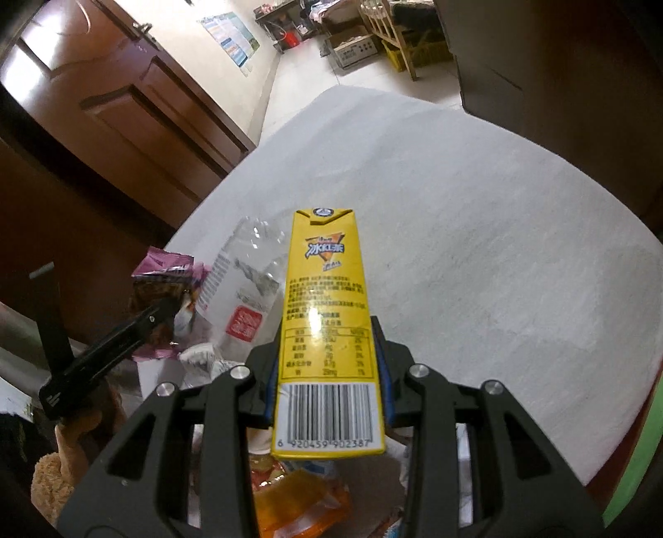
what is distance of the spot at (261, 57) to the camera approx. 191.9 centimetres
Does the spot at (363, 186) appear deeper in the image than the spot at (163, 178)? no
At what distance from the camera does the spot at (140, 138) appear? approx. 45.1 centimetres
